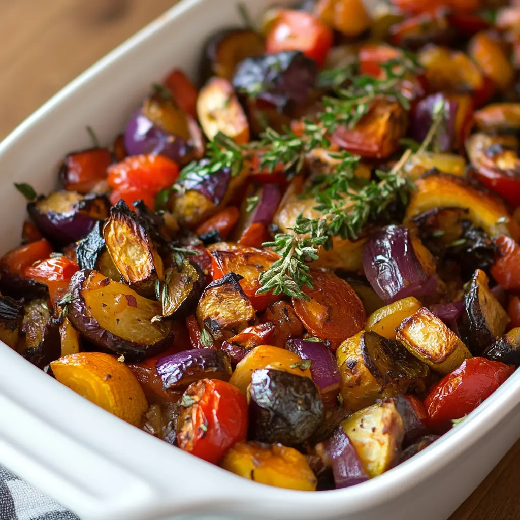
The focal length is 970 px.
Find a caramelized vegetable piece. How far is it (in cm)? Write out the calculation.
Location: (461, 198)
Endpoints: (416, 188), (517, 225)
Size in pixels = √((517 − 416)² + (225 − 188)²) = 108 px
True size ≈ 4.3 cm
Distance from the camera = focal length × true size ÷ size in pixels = 970 × 4.3 ÷ 108 = 38.6 cm
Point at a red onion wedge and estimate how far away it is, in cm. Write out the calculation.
Location: (395, 265)
Endpoints: (374, 232), (415, 296)
Size in pixels = √((415 − 374)² + (296 − 232)²) = 76 px
True size ≈ 2.8 cm
Distance from the camera = focal length × true size ÷ size in pixels = 970 × 2.8 ÷ 76 = 35.7 cm
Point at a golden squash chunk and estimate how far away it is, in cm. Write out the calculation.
Location: (133, 250)
Endpoints: (114, 206), (152, 295)
Size in pixels = √((152 − 114)² + (295 − 206)²) = 97 px
True size ≈ 3.5 cm
Distance from the camera = focal length × true size ÷ size in pixels = 970 × 3.5 ÷ 97 = 35.0 cm
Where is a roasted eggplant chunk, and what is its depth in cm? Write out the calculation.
Location: (116, 317)
Endpoints: (68, 286), (165, 348)
Size in pixels = √((165 − 68)² + (348 − 286)²) = 115 px
True size ≈ 4.1 cm
Distance from the camera = focal length × true size ÷ size in pixels = 970 × 4.1 ÷ 115 = 34.6 cm
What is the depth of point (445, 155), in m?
0.42
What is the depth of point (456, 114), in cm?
42.9
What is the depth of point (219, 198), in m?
0.39
